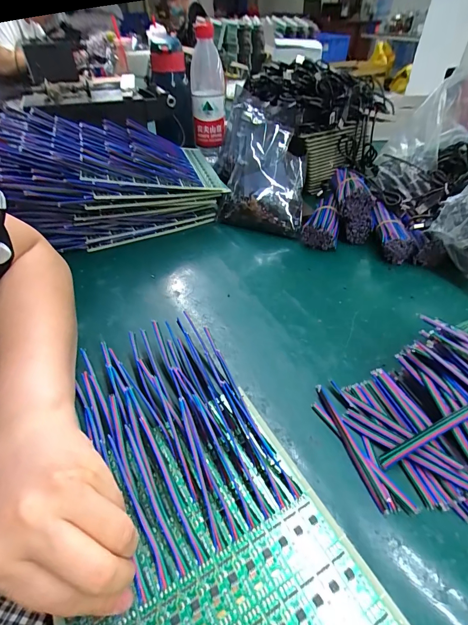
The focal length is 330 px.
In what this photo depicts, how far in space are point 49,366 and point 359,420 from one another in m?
0.241

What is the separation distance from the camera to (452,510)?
221 mm

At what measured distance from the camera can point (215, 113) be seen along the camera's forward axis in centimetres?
62.4

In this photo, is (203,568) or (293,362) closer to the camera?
(203,568)

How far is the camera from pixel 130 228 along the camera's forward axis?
480mm

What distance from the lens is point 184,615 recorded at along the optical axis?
0.605 feet

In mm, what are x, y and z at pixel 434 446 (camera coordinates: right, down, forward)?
(141, 94, 236)

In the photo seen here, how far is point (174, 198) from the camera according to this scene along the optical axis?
1.555ft

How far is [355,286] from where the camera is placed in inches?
15.85

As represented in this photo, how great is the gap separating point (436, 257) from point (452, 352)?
0.675 feet

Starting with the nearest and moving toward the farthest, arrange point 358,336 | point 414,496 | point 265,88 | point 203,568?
point 203,568
point 414,496
point 358,336
point 265,88

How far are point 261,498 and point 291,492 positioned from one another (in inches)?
0.84

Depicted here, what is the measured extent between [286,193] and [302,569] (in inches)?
16.76

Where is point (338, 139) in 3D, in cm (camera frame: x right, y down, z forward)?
(17.5, -28.9, 56.0)

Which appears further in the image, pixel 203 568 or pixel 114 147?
pixel 114 147

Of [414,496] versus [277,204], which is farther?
[277,204]

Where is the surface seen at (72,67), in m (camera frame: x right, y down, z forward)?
(-0.636, -0.965, 1.319)

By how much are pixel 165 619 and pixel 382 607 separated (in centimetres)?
12.0

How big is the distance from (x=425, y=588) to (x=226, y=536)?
0.383ft

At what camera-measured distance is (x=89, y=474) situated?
179mm

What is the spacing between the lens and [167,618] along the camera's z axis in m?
0.183

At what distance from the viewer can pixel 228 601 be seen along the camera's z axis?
0.189 m

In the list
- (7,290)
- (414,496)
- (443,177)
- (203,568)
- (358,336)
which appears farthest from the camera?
(443,177)
